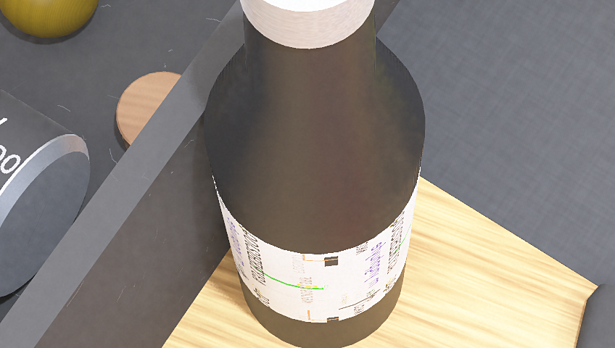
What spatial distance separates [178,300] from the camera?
1.541 ft

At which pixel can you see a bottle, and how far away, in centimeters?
[316, 168], 33.5 centimeters

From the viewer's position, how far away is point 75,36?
0.53 meters

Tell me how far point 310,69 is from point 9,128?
0.18 m

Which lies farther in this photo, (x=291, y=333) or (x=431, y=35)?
(x=431, y=35)

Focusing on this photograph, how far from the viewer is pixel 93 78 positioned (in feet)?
1.70

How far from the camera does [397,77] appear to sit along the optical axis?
343mm

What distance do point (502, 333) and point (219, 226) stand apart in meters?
0.11

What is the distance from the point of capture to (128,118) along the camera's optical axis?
1.606 ft

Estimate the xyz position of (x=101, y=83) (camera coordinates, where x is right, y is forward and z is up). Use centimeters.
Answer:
(-7.9, 51.7, 3.5)

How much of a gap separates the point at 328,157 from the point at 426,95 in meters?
0.19

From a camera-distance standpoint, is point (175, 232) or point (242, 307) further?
point (242, 307)

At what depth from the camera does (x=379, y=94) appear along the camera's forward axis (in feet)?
1.08

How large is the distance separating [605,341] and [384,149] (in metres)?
0.16

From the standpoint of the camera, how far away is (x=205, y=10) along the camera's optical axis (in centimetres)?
52.7

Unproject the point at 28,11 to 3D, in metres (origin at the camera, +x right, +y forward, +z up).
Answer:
(-0.103, 0.495, 0.060)

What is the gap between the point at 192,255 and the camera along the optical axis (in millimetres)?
455

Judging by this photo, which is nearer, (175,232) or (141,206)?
(141,206)
